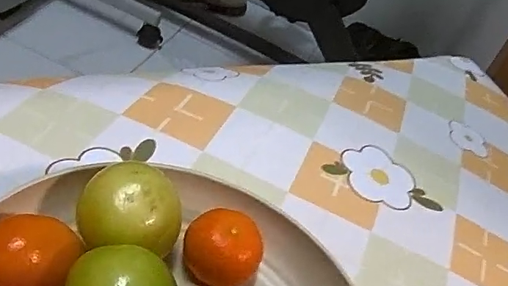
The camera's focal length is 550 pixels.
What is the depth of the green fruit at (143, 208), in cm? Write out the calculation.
True size ≈ 4.4 cm
Edge pixels: (78, 201), (181, 213)
Size in pixels = √((181 - 78)² + (213 - 201)²) = 104 px
Depth = focal length · true size / size in pixels = 550 · 4.4 / 104 = 23.3 cm
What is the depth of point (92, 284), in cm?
19.6
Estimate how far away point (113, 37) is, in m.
1.183
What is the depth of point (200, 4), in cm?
129.6
